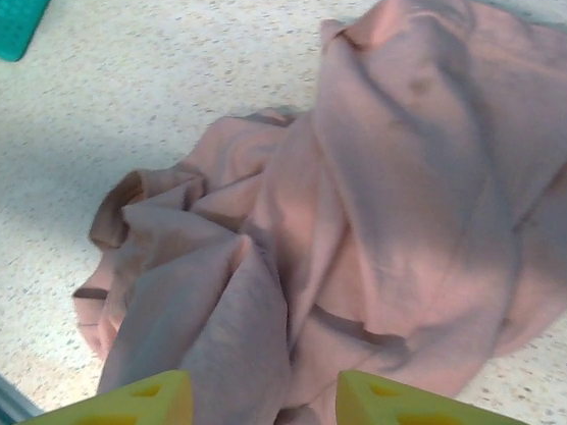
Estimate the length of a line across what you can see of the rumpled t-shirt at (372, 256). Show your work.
Physical size ≈ 23.4 cm
Endpoints: (260, 111), (468, 381)
Size in the image = √((468 − 260)² + (381 − 111)²) = 341 px
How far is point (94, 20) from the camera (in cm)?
45.0
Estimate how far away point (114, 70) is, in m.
0.42
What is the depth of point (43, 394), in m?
0.37
